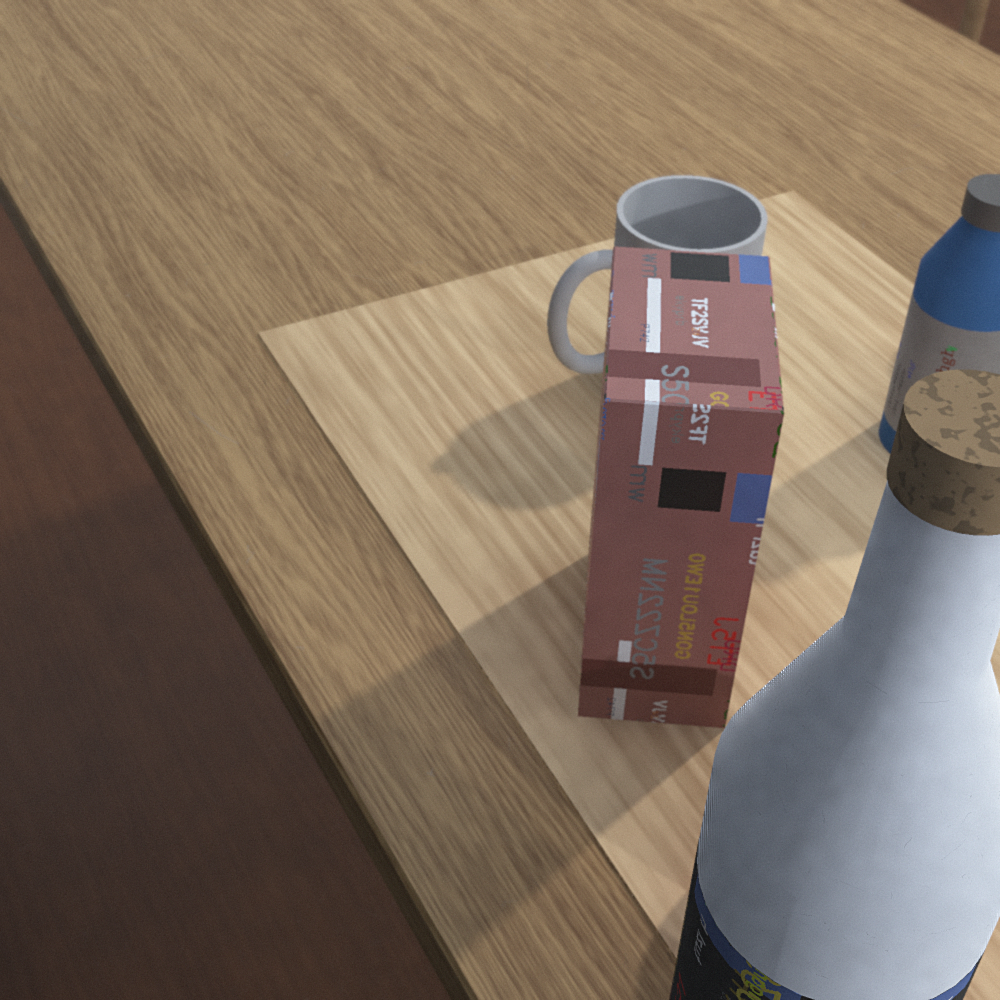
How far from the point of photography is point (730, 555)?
53.6 cm

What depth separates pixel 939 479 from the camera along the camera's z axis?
269 mm

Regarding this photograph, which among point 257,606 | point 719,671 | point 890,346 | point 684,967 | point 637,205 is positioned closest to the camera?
point 684,967

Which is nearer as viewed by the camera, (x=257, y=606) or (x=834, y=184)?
(x=257, y=606)

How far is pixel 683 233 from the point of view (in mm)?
755

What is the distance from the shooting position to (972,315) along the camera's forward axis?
0.665 m

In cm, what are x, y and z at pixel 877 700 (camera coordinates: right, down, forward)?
(8.1, 4.3, 30.7)

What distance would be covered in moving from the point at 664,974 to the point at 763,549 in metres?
0.231

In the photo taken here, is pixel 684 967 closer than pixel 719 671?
Yes

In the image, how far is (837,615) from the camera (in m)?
0.652

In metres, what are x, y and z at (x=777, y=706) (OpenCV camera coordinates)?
(0.064, 0.048, 0.333)

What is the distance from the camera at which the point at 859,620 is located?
11.99 inches

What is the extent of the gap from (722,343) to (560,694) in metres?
0.177

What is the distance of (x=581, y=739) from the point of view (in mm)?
596

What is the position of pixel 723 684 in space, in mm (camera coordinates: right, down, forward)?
(90, 75, 583)

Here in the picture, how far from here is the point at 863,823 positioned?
12.41 inches

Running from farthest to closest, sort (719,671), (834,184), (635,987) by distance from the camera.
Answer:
(834,184) > (719,671) > (635,987)

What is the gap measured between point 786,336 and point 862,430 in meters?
0.089

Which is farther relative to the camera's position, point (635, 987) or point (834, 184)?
point (834, 184)

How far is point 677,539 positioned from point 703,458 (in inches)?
1.57

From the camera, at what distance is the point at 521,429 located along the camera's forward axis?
2.455 ft

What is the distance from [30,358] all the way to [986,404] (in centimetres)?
202.7
